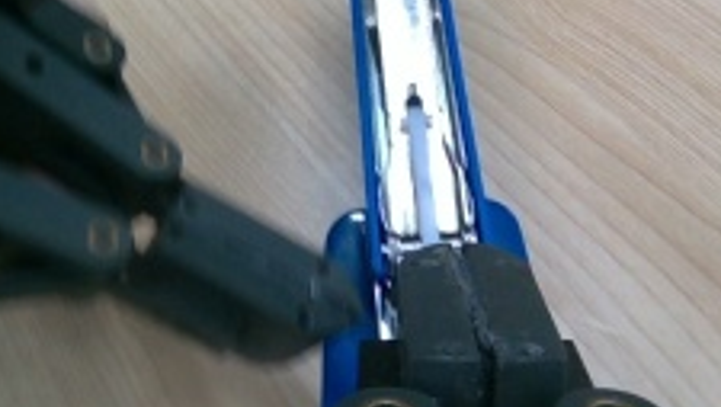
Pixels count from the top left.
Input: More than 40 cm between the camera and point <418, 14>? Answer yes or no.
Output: No.
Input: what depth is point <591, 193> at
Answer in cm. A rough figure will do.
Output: Around 19 cm.
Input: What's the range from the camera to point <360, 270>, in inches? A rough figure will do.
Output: Around 6 in.
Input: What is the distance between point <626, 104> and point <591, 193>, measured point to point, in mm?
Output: Around 34 mm.
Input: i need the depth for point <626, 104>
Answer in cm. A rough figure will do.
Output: Around 20 cm.
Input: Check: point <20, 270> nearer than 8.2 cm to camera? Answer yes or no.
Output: No.
